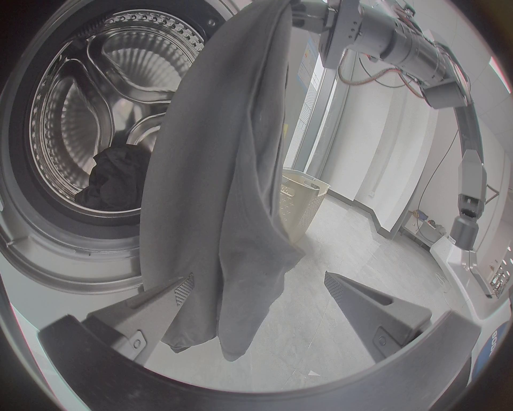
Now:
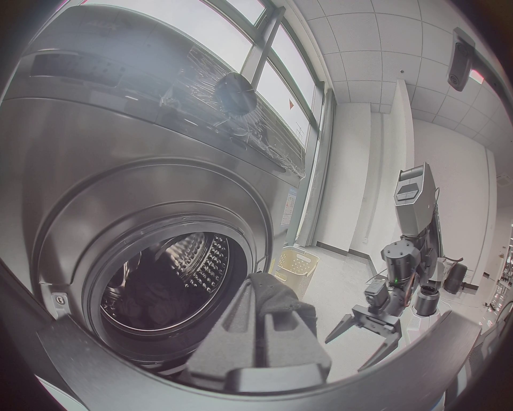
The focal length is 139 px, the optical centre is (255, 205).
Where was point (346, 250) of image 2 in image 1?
[351, 199]
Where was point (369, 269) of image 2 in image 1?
[371, 223]
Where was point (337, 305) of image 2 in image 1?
[341, 245]
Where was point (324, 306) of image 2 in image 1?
[328, 242]
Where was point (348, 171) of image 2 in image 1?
[365, 117]
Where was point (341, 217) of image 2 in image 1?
[351, 164]
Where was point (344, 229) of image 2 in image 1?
[352, 177]
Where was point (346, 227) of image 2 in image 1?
[354, 175]
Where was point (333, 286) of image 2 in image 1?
[337, 227]
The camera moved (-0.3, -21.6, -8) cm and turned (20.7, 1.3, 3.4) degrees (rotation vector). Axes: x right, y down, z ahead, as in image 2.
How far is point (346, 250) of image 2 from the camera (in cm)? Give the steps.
In image 1: (351, 199)
Lens distortion: too large to triangulate
Estimated depth: about 201.3 cm
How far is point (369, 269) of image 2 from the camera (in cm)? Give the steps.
In image 1: (371, 223)
Lens distortion: too large to triangulate
Estimated depth: about 159.6 cm
